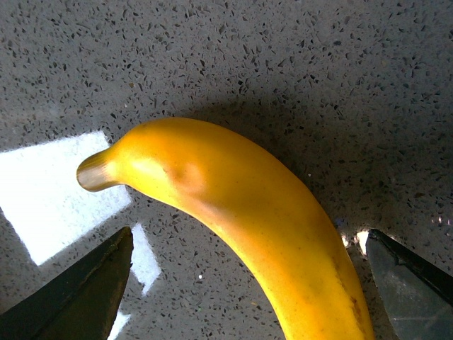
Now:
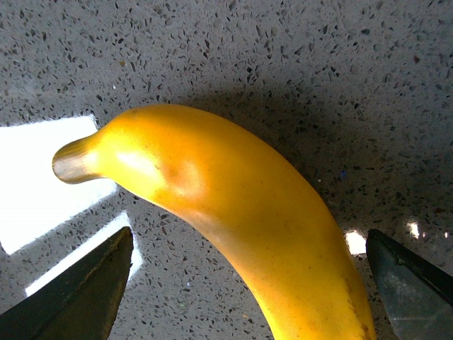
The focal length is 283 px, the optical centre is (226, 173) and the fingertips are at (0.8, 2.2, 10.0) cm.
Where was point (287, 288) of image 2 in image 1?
[282, 268]
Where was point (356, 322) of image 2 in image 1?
[345, 295]
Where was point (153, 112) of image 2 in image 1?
[160, 125]
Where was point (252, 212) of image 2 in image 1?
[246, 203]
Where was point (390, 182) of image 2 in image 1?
[372, 172]
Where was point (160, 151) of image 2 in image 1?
[167, 157]
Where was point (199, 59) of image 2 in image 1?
[197, 77]
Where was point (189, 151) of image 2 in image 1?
[191, 155]
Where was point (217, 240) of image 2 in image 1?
[219, 229]
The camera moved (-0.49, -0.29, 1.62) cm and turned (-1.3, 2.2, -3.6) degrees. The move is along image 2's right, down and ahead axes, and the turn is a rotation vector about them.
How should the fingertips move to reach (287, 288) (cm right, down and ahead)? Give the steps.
In image 1: (282, 268)
Lens distortion: small
With the camera's turn undone = (282, 268) rotated by (1.3, -2.2, 3.6) degrees = (265, 263)
Shift in y = 263 - 288 = -25 px
Pixels from centre = 263 - 173 = 90 px
Depth = (focal length × move down - pixels from centre × move ahead) / shift = (283 × (-0.29) - 90 × 1.62) / (-25) = (-82.07 - 145.8) / (-25) = -227.87 / (-25) = 9.1 cm
Right of the camera = (x - centre x) × depth / focal length = (287 - 226) × 9.1 / 283 = 2.0 cm
Down from the camera = (y - centre y) × depth / focal length = (288 - 173) × 9.1 / 283 = 3.7 cm
From the fingertips = (right, down, depth) - fingertips = (2.0, 3.7, 9.1) - (0.8, 2.2, 10.0) = (1.2, 1.5, -0.9) cm
Is that point where the fingertips would close? yes
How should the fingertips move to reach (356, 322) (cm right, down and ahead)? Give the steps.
In image 1: (345, 295)
Lens distortion: small
With the camera's turn undone = (345, 295) rotated by (1.3, -2.2, 3.6) degrees = (324, 292)
Shift in x = 324 - 356 = -32 px
Pixels from centre = 324 - 226 = 98 px
Depth = (focal length × move right - pixels from centre × move ahead) / shift = (283 × (-0.49) - 98 × 1.62) / (-32) = (-138.67 - 158.76) / (-32) = -297.43 / (-32) = 9.3 cm
Right of the camera = (x - centre x) × depth / focal length = (356 - 226) × 9.3 / 283 = 4.3 cm
Down from the camera = (y - centre y) × depth / focal length = (322 - 173) × 9.3 / 283 = 4.9 cm
From the fingertips = (right, down, depth) - fingertips = (4.3, 4.9, 9.3) - (0.8, 2.2, 10.0) = (3.5, 2.7, -0.7) cm
Is that point where the fingertips would close? no
